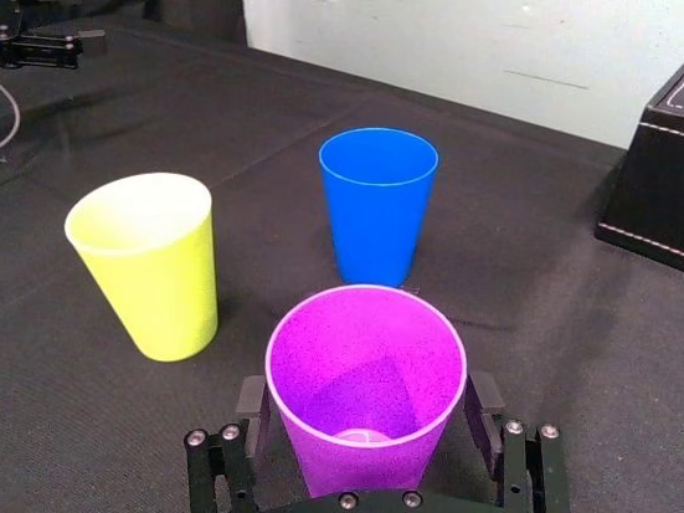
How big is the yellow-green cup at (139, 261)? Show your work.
Real size ≈ 9.1 cm
Opposite edges: (135, 175), (145, 354)
Apparent size = √((145 − 135)² + (354 − 175)²) = 179 px
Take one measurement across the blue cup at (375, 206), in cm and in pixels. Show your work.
Real size ≈ 5.2 cm
Opposite edges: (327, 203), (424, 209)
Apparent size = √((424 − 327)² + (209 − 203)²) = 97 px
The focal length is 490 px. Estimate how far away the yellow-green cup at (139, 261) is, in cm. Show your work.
Depth = focal length × real size ÷ apparent size = 490 × 9.1 ÷ 179 = 24.9 cm
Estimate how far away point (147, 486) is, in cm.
20.4
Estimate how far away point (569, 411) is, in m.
0.230
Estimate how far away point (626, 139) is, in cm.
66.1
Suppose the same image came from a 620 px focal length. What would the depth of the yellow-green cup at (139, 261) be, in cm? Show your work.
Depth = focal length × real size ÷ apparent size = 620 × 9.1 ÷ 179 = 31.5 cm
